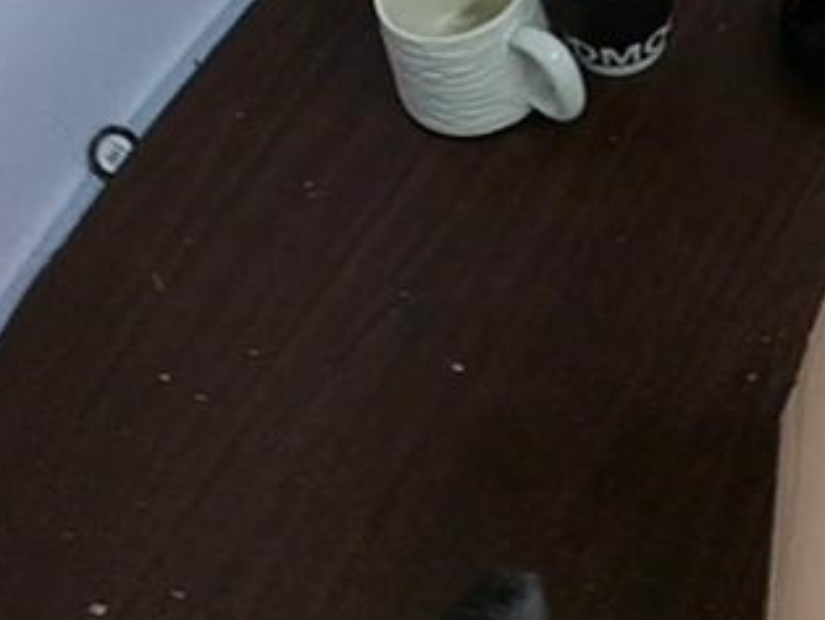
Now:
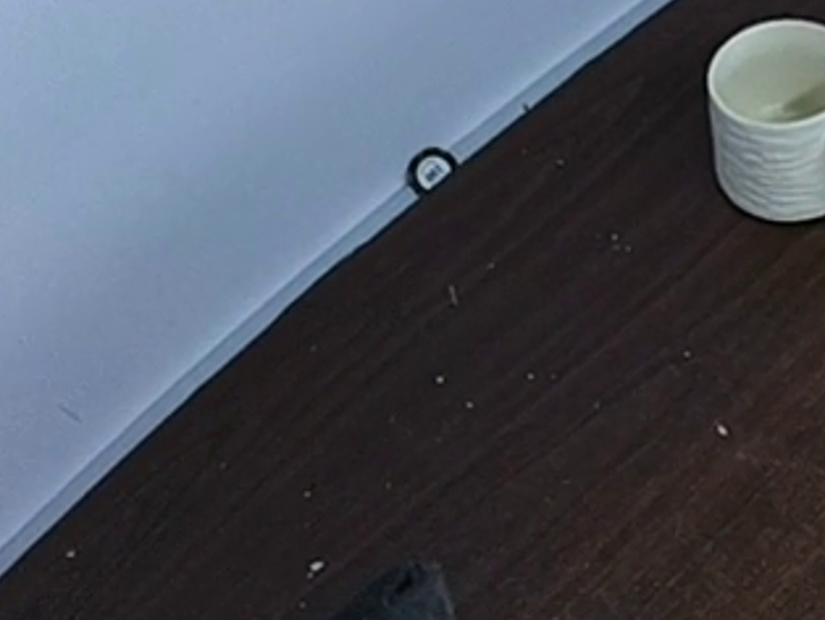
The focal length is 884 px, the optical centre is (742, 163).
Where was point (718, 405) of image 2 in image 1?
[448, 342]
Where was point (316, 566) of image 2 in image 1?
[99, 609]
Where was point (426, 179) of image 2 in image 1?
[109, 162]
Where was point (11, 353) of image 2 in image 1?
out of view
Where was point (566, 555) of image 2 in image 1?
[336, 534]
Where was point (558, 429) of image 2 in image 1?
[294, 402]
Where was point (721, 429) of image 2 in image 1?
[456, 366]
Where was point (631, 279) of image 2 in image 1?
[333, 227]
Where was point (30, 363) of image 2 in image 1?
out of view
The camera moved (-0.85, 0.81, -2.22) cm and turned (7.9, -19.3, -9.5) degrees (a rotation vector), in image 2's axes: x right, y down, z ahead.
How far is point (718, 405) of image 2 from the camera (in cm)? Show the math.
Match in image 1: (448, 342)
Lens distortion: too large to triangulate
Estimated depth ≈ 47.5 cm
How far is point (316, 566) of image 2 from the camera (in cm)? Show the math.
Match in image 1: (99, 609)
Lens distortion: too large to triangulate
Estimated depth ≈ 43.3 cm
